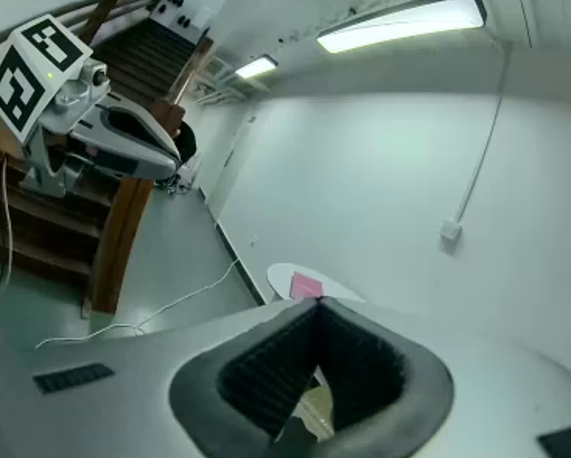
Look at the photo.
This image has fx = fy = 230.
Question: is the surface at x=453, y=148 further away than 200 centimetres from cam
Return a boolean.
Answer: False

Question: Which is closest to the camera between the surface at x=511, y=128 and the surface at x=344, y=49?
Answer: The surface at x=511, y=128.

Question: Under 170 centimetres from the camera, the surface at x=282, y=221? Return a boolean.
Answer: False

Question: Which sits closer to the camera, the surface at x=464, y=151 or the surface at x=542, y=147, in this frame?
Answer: The surface at x=542, y=147.

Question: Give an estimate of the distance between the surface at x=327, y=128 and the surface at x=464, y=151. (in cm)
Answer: 125.9 centimetres.

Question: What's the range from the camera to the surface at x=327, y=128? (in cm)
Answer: 197.4 centimetres.

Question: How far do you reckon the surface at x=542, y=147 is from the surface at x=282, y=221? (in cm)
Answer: 195.3 centimetres.

